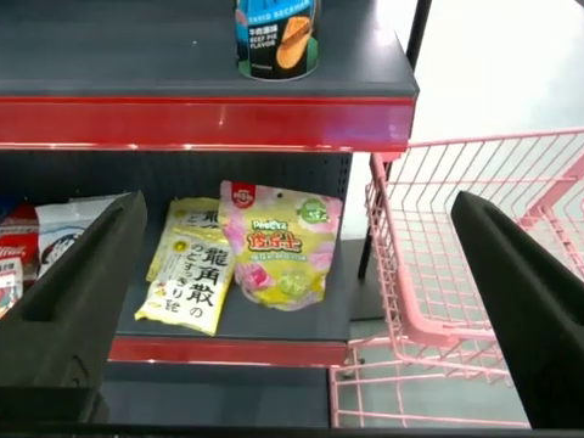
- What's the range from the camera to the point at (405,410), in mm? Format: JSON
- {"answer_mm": 992}
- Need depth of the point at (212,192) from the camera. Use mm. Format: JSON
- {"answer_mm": 775}
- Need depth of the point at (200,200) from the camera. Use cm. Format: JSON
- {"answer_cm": 77.6}
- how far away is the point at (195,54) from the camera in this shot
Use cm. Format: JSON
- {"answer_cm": 33.8}
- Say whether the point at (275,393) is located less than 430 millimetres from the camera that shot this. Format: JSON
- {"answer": false}
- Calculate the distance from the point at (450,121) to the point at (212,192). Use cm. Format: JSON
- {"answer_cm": 156.8}
